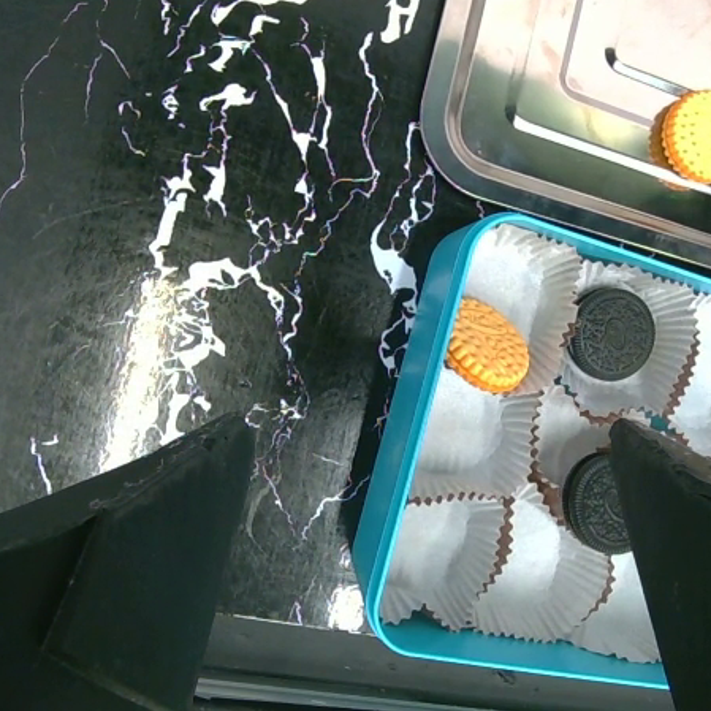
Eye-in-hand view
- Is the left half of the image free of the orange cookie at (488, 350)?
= yes
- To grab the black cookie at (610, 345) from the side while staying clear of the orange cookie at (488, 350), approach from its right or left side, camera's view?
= right
